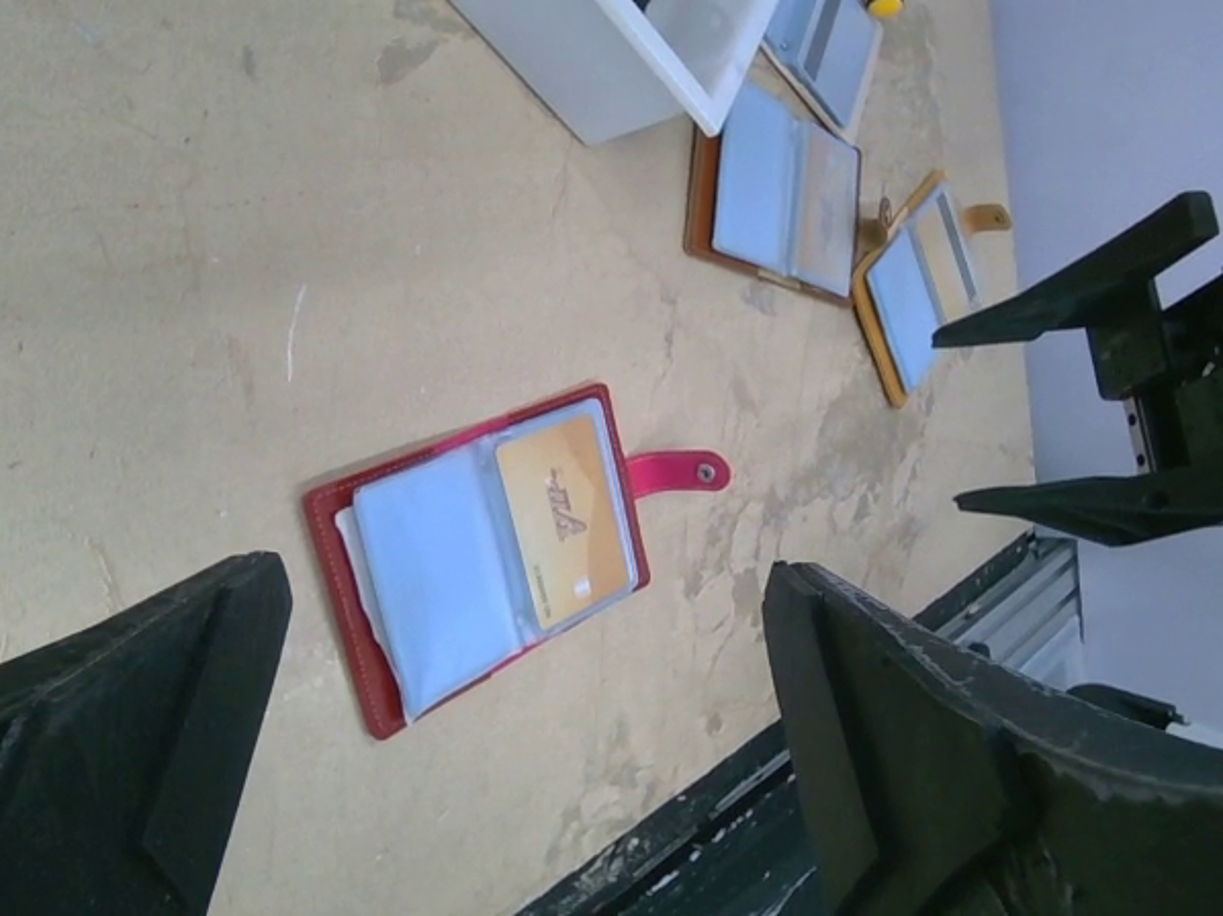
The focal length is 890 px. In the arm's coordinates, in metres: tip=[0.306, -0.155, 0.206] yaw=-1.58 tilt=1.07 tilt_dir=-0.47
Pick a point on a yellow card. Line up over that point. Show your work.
Yellow card: pixel (553, 465)
Spot straight below the gripper: (175, 525)
Offset right in the picture ≈ 0.157 m
Offset up in the picture ≈ 0.023 m
Picture right, in the arm's axes = (cos(yaw), sin(yaw)) = (cos(-1.58), sin(-1.58)) = (-0.009, -1.000)
Picture up, in the arm's axes = (-sin(yaw), cos(yaw)) = (1.000, -0.009)
Move = offset right × picture right + offset up × picture up = 0.157 × (-0.009, -1.000) + 0.023 × (1.000, -0.009) = (0.022, -0.157) m
New position = tip + move = (0.306, -0.155) + (0.022, -0.157) = (0.328, -0.312) m
Length of the move = √(0.022² + (-0.157)²) = 0.159 m
Lined up to begin with (within 0.02 m)? 0.159 ≥ 0.02, so no
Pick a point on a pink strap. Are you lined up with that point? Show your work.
Pink strap: pixel (692, 471)
Spot straight below the gripper: (175, 525)
Offset right in the picture ≈ 0.232 m
Offset up in the picture ≈ 0.022 m
Picture right, in the arm's axes = (cos(yaw), sin(yaw)) = (cos(-1.58), sin(-1.58)) = (-0.009, -1.000)
Picture up, in the arm's axes = (-sin(yaw), cos(yaw)) = (1.000, -0.009)
Move = offset right × picture right + offset up × picture up = 0.232 × (-0.009, -1.000) + 0.022 × (1.000, -0.009) = (0.020, -0.232) m
New position = tip + move = (0.306, -0.155) + (0.020, -0.232) = (0.326, -0.387) m
Length of the move = √(0.020² + (-0.232)²) = 0.233 m
Lined up (within 0.02 m)? 0.233 ≥ 0.02, so no
